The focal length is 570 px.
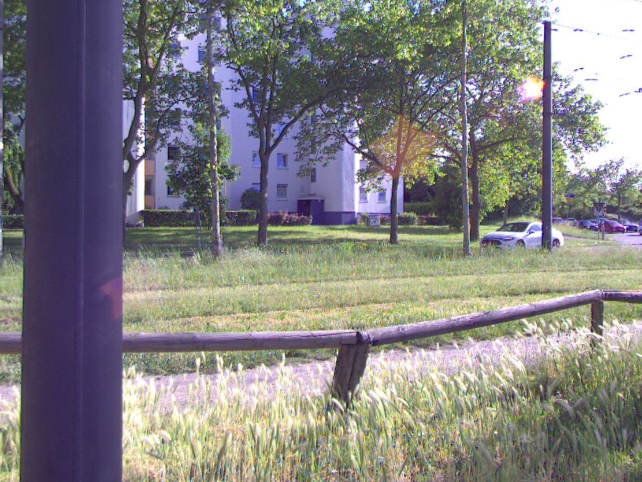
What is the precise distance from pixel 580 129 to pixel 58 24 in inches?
1334

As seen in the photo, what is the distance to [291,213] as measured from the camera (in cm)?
4746

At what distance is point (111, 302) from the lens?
7.87 metres

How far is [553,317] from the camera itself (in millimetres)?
7755

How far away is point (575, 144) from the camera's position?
105 feet

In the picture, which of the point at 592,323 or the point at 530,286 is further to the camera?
the point at 530,286

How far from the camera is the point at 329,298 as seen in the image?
8968mm

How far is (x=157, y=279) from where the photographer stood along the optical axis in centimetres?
1103

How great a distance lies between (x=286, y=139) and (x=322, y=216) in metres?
7.76

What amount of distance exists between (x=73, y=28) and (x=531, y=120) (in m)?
30.4

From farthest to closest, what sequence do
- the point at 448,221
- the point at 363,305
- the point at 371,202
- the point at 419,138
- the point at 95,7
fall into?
the point at 371,202, the point at 448,221, the point at 419,138, the point at 363,305, the point at 95,7

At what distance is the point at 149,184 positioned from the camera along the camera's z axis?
1808 inches

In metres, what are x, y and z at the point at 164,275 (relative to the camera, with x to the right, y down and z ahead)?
(-3.12, 0.66, 11.28)

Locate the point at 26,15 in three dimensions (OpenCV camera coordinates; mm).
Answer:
(-919, -675, 1705)

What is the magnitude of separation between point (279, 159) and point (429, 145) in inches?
739

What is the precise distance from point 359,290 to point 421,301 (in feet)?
3.96

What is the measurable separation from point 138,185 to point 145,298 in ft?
113

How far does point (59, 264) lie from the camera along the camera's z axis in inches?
417

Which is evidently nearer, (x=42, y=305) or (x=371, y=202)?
(x=42, y=305)

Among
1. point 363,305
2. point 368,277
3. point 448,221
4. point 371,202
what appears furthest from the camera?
point 371,202

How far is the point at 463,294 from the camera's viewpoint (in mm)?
9680

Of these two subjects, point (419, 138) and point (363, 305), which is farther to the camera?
point (419, 138)

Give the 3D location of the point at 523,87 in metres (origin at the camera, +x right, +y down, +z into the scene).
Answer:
(10.33, -7.53, 29.07)
